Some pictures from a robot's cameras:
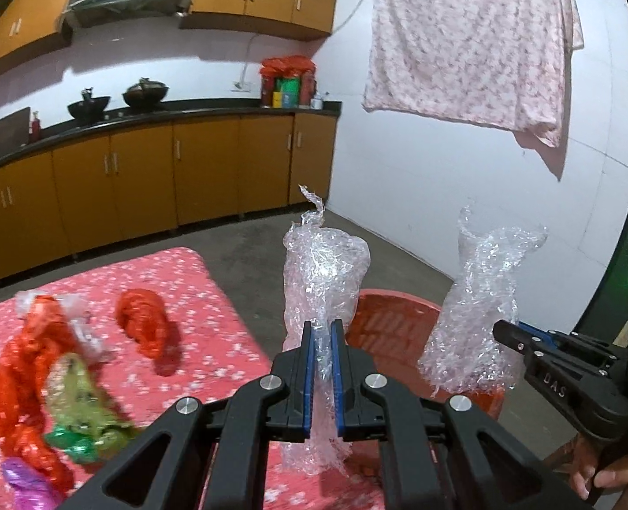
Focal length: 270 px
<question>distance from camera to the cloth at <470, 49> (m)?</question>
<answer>~0.90 m</answer>
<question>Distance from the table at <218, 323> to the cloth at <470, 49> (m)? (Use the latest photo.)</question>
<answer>~1.56 m</answer>
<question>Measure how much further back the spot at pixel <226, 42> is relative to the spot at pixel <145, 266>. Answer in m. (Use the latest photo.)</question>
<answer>~1.13 m</answer>
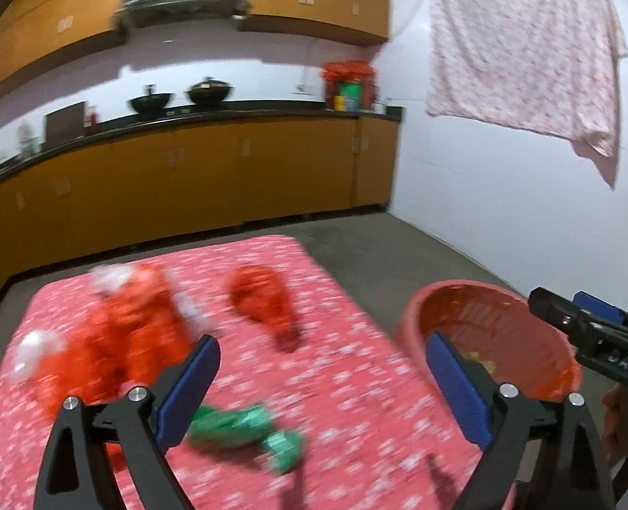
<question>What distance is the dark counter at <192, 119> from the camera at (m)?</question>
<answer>~1.25 m</answer>
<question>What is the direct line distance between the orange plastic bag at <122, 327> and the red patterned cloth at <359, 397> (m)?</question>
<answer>~0.23 m</answer>
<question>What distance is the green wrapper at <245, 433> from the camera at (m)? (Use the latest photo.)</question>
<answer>~0.16 m</answer>
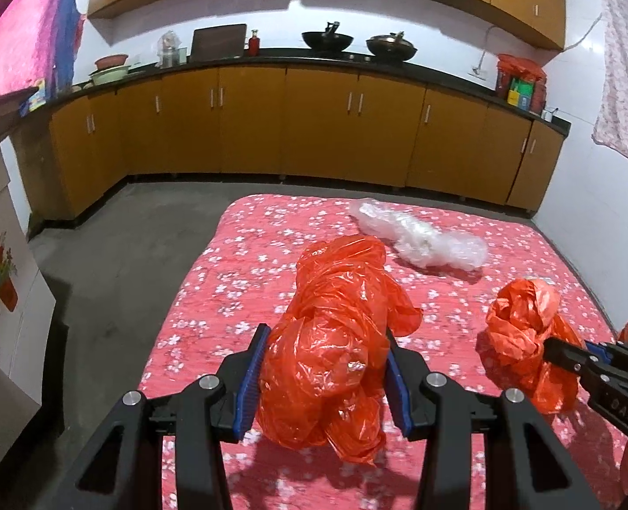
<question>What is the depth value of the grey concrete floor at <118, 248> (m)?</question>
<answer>~1.04 m</answer>
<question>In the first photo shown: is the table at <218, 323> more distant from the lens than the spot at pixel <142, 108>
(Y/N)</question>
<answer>N</answer>
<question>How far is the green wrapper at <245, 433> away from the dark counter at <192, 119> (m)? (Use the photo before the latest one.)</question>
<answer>~1.53 m</answer>
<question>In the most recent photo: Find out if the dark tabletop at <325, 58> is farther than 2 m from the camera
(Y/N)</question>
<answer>N</answer>
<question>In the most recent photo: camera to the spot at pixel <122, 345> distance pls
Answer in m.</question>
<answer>~0.68 m</answer>
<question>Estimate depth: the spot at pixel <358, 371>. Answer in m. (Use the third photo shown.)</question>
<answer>~0.08 m</answer>
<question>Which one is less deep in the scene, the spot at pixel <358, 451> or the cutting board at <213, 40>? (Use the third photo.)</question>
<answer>the spot at pixel <358, 451></answer>
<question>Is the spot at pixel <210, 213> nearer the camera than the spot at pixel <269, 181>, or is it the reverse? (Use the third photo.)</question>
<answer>the spot at pixel <210, 213></answer>
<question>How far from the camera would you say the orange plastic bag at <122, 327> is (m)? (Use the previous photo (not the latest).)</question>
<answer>~0.20 m</answer>
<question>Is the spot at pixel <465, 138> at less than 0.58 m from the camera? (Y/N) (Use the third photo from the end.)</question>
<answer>N</answer>
